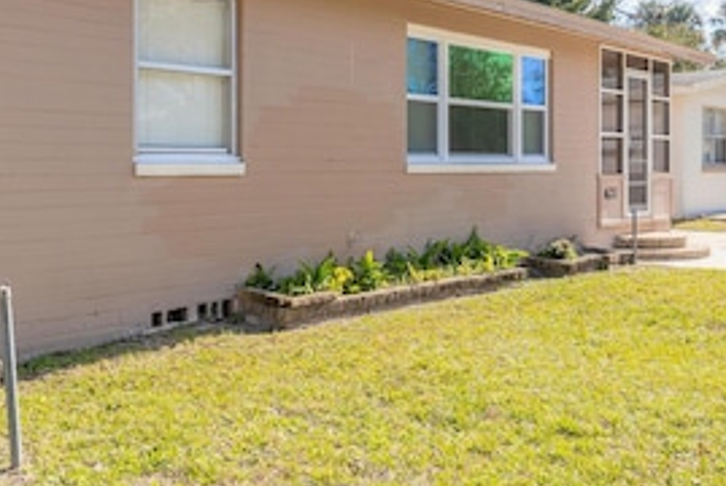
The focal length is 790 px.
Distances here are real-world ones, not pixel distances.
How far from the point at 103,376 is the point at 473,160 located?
564cm

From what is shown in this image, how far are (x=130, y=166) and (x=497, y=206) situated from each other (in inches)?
206

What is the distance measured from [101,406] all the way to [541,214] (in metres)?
7.29

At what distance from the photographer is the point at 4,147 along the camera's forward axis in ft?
17.6

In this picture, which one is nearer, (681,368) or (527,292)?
(681,368)

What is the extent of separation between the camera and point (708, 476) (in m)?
3.85

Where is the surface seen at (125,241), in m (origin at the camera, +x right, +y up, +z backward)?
(-1.88, 0.03, -6.14)

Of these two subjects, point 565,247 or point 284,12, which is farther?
point 565,247

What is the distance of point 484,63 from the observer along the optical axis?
32.1 feet

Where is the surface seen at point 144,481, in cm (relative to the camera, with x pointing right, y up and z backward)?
(-100, -106, -365)

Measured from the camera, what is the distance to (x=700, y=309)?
293 inches

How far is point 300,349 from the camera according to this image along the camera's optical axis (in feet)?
19.5

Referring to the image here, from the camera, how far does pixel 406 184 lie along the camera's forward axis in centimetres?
866

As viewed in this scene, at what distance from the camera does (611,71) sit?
11814 mm

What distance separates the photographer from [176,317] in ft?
21.8

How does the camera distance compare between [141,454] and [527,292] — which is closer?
[141,454]

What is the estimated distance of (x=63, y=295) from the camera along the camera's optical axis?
5.78 m

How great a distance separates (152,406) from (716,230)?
44.0 feet

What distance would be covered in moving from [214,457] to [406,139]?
5.32 meters

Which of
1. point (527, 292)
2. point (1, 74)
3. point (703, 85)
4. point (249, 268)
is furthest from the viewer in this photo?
point (703, 85)

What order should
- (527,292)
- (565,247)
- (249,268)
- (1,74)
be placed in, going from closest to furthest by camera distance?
(1,74) < (249,268) < (527,292) < (565,247)

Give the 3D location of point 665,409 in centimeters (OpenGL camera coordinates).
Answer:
(173, -93, -477)

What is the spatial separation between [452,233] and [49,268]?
4924mm
